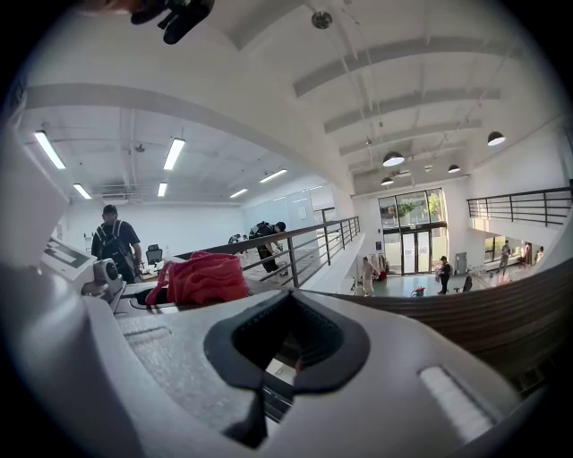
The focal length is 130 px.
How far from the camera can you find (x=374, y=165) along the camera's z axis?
5414 mm

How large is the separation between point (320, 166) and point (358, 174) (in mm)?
4978

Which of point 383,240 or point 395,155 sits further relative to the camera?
point 383,240

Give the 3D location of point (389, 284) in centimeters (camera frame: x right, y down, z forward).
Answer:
(472.3, 284.0, 530.1)

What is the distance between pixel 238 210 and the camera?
23.012 ft

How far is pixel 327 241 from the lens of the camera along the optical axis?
2.626m

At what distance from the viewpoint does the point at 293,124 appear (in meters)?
1.890

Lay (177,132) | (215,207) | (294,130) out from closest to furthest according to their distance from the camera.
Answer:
(294,130), (177,132), (215,207)

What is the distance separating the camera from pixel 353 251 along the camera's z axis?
12.685 feet

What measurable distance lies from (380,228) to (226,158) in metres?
7.419

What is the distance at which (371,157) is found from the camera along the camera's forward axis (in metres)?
4.265

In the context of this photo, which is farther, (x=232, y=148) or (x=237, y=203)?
(x=237, y=203)

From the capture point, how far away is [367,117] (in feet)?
8.464

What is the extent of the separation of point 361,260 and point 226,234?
7.173m

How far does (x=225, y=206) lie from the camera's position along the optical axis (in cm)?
644.3

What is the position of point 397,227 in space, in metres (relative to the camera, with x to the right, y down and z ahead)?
(5.403, 0.109, 5.851)

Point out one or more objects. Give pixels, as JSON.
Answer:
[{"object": "cloth", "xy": [201, 280]}, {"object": "handrail", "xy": [488, 318]}]

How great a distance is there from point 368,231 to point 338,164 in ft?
13.428
